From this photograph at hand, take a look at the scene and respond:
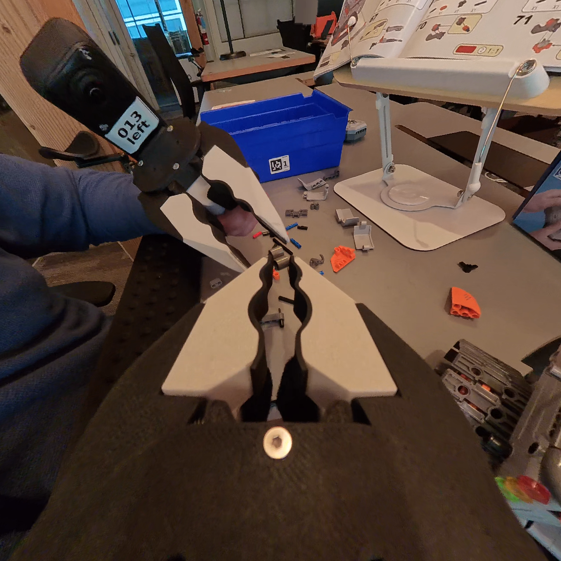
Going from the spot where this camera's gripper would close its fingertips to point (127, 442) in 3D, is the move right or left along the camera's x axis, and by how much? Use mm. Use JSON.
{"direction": "left", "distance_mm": 35}

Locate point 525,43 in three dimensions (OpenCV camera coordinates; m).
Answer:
(0.205, -0.199, 0.198)

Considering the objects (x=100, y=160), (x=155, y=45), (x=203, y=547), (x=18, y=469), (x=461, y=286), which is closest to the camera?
(x=203, y=547)

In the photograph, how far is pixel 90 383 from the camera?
0.222 meters

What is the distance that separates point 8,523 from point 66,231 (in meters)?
0.305

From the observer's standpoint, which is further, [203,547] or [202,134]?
[202,134]

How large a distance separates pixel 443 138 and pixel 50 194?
737 mm

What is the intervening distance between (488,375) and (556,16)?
0.948 feet

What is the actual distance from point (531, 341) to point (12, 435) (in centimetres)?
43.6

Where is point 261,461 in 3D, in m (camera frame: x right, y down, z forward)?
(-0.004, 0.036, 0.047)

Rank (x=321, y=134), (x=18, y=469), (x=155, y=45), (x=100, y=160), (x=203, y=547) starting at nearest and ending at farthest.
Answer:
(x=203, y=547) < (x=18, y=469) < (x=321, y=134) < (x=100, y=160) < (x=155, y=45)

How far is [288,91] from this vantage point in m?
1.203

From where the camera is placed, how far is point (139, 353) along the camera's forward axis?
236mm

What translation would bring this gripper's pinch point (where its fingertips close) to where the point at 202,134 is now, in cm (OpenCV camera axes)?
(-6.6, -10.8, 4.5)

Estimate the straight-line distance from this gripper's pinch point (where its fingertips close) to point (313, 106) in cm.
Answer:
59.7

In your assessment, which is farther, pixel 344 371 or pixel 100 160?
pixel 100 160

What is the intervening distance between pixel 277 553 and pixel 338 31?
546 mm

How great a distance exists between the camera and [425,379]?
0.067 m

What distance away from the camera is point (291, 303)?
279 millimetres

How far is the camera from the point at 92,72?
145mm

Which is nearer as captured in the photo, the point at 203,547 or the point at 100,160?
the point at 203,547

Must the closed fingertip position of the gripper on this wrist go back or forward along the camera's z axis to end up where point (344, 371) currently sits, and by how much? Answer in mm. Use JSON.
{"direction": "back", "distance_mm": 84}

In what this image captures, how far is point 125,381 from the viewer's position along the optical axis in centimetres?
6.5

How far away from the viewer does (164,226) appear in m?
0.190

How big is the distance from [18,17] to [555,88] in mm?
813

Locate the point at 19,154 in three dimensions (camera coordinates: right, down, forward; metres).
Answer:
(-2.140, -1.037, 1.931)

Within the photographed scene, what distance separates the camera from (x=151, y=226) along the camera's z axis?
0.347 metres
